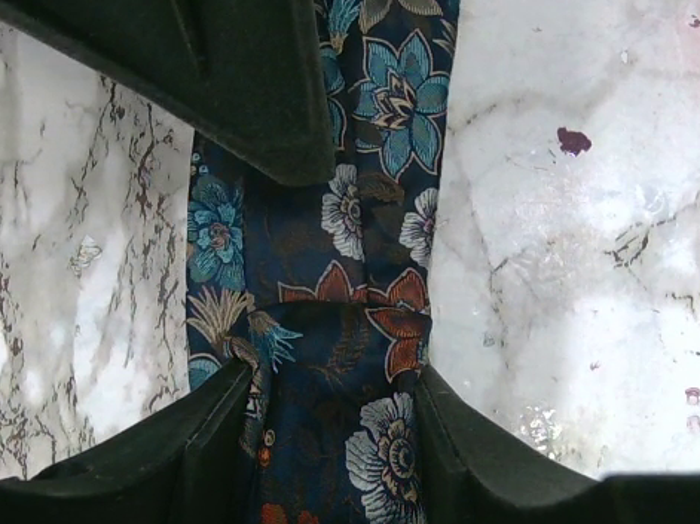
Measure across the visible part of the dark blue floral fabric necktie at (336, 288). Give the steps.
Physical size ≈ 6.5 cm
Opposite edges: (187, 279), (426, 294)
Size in pixels = sqrt((426 - 187)^2 + (294 - 279)^2) = 239 px
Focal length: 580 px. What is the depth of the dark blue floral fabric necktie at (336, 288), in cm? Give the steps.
Depth = focal length * physical size / size in pixels = 580 * 6.5 / 239 = 15.8 cm
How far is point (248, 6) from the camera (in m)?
0.108
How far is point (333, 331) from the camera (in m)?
0.125
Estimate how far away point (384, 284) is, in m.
0.148
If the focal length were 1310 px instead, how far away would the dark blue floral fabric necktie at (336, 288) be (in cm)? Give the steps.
Depth = focal length * physical size / size in pixels = 1310 * 6.5 / 239 = 35.6 cm
